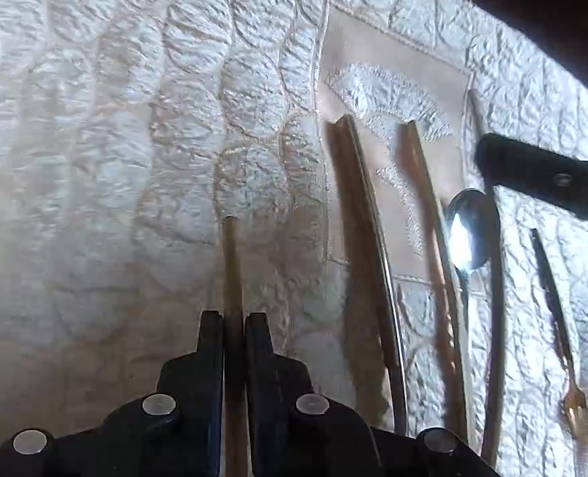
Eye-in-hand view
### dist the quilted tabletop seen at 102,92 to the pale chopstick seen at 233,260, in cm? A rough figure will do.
9cm.

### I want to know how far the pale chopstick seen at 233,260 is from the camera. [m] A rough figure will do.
0.15m.

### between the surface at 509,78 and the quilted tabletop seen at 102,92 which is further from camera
The surface at 509,78.

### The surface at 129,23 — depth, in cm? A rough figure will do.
15cm.

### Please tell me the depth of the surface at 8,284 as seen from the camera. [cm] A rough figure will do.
11cm.

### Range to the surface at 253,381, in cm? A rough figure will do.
9cm.

